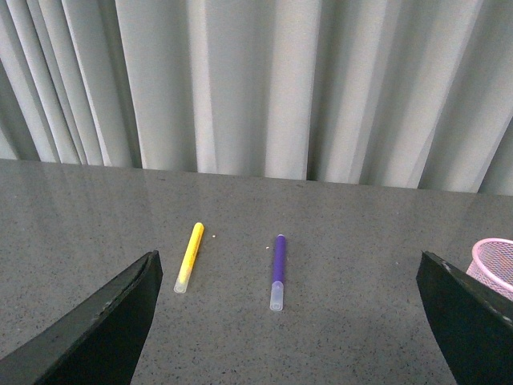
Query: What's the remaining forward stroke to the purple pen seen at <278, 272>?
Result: 24.6 centimetres
